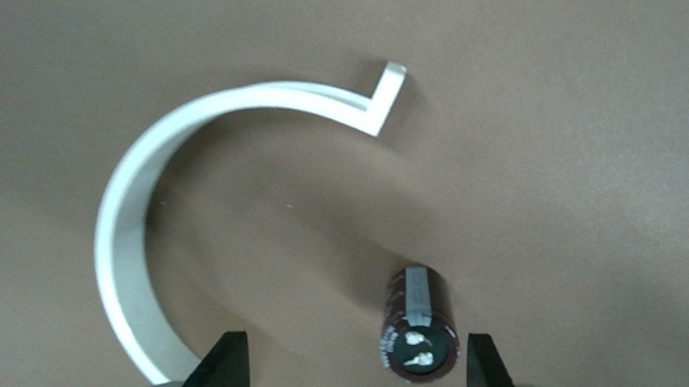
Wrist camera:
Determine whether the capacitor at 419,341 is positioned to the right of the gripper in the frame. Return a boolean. true
